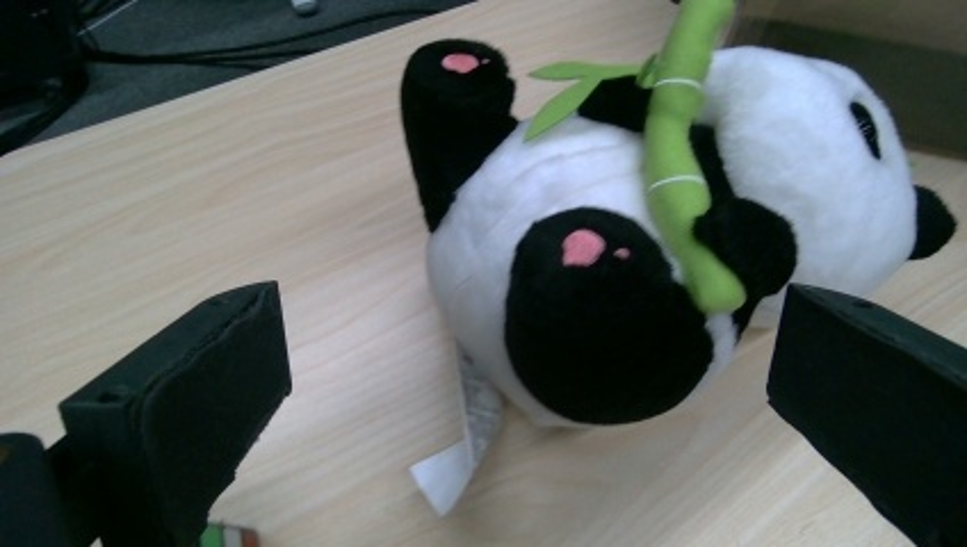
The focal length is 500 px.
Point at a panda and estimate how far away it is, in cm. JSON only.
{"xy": [582, 329], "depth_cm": 13.3}
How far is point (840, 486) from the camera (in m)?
0.22
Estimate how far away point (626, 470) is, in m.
0.22
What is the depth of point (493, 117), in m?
0.19
